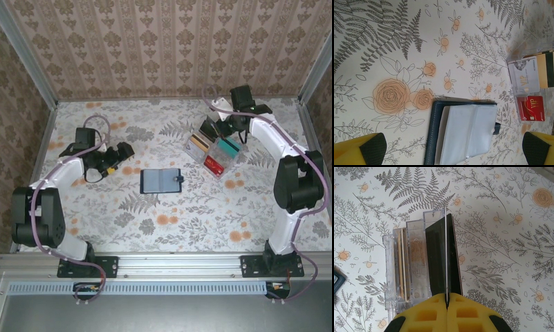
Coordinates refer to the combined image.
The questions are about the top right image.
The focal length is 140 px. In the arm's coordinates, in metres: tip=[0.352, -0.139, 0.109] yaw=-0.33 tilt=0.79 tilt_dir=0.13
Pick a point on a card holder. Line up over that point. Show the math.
Card holder: pixel (461, 136)
Spot straight below the gripper: (399, 109)
Gap right in the image ≈ 0.091 m
Gap up in the image ≈ -0.060 m
Image right, in the arm's axes = (cos(yaw), sin(yaw)) = (cos(-0.33), sin(-0.33)) = (0.946, -0.324)
Image up, in the arm's axes = (-sin(yaw), cos(yaw)) = (0.324, 0.946)
Move = gap right · image right + gap up · image up = 0.091 · (0.946, -0.324) + (-0.060) · (0.324, 0.946) = (0.067, -0.086) m
New position = tip + move = (0.352, -0.139) + (0.067, -0.086) = (0.419, -0.225) m
Length of the move = √(0.067² + (-0.086)²) = 0.109 m
Lined up to begin with (within 0.02 m)? 0.109 ≥ 0.02, so no
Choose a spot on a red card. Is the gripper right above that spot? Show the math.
Red card: pixel (531, 109)
Spot straight below the gripper: (399, 109)
Gap right in the image ≈ 0.321 m
Gap up in the image ≈ -0.058 m
Image right, in the arm's axes = (cos(yaw), sin(yaw)) = (cos(-0.33), sin(-0.33)) = (0.946, -0.324)
Image up, in the arm's axes = (-sin(yaw), cos(yaw)) = (0.324, 0.946)
Move = gap right · image right + gap up · image up = 0.321 · (0.946, -0.324) + (-0.058) · (0.324, 0.946) = (0.285, -0.159) m
New position = tip + move = (0.352, -0.139) + (0.285, -0.159) = (0.637, -0.298) m
Length of the move = √(0.285² + (-0.159)²) = 0.326 m
Lined up (within 0.02 m)? 0.326 ≥ 0.02, so no
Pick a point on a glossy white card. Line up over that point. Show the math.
Glossy white card: pixel (524, 74)
Spot straight below the gripper: (399, 109)
Gap right in the image ≈ 0.265 m
Gap up in the image ≈ 0.031 m
Image right, in the arm's axes = (cos(yaw), sin(yaw)) = (cos(-0.33), sin(-0.33)) = (0.946, -0.324)
Image up, in the arm's axes = (-sin(yaw), cos(yaw)) = (0.324, 0.946)
Move = gap right · image right + gap up · image up = 0.265 · (0.946, -0.324) + 0.031 · (0.324, 0.946) = (0.261, -0.057) m
New position = tip + move = (0.352, -0.139) + (0.261, -0.057) = (0.613, -0.196) m
Length of the move = √(0.261² + (-0.057)²) = 0.267 m
Lined up to begin with (within 0.02 m)? 0.267 ≥ 0.02, so no
